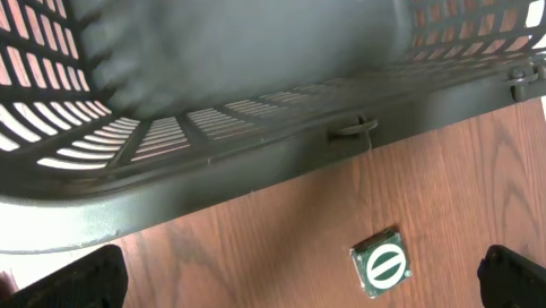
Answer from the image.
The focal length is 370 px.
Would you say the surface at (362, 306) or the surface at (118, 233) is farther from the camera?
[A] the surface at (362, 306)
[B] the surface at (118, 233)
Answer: A
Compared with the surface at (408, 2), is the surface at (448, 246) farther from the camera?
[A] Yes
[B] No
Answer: A
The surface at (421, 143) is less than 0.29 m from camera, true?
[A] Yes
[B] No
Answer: B
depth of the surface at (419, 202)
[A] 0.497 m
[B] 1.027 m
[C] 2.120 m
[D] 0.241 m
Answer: A
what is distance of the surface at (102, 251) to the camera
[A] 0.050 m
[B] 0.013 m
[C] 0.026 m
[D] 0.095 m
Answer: D
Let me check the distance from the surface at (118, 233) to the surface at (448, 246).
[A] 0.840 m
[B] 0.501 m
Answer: B
